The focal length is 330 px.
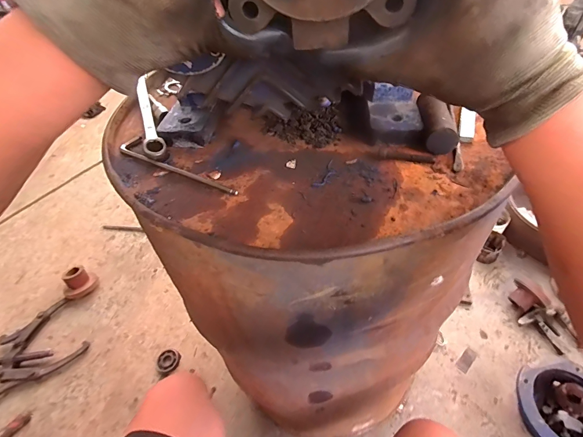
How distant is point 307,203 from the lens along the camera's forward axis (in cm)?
34.0

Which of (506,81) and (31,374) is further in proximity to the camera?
(31,374)

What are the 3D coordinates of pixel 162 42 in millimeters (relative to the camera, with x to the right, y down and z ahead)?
(-81, -111, 200)

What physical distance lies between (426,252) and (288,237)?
0.430 ft

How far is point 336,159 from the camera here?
0.385 m

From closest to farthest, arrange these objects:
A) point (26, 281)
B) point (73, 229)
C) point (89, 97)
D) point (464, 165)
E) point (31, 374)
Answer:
1. point (89, 97)
2. point (464, 165)
3. point (31, 374)
4. point (26, 281)
5. point (73, 229)

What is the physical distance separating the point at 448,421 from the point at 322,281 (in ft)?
3.104

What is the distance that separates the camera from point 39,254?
1.576m

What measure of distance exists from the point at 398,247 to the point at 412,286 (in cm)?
10.7

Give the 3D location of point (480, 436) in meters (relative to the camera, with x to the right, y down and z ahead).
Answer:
(0.532, 0.607, 0.945)

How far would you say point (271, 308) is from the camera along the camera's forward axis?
0.365m

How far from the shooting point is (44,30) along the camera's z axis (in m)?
0.178

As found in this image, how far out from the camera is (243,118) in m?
0.469

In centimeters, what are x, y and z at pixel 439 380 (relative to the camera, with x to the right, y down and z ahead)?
(45.7, 49.6, 102.9)

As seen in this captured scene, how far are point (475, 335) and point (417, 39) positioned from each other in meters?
1.211

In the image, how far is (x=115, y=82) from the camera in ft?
0.672

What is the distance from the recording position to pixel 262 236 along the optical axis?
1.020ft

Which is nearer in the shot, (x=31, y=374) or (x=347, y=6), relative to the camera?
(x=347, y=6)

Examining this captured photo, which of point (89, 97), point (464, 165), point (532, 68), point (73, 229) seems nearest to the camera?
point (532, 68)

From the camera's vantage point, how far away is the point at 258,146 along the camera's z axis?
41.9 cm

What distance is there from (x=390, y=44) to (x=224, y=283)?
27.6cm

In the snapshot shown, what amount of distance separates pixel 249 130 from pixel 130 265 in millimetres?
1216

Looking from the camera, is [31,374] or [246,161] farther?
[31,374]
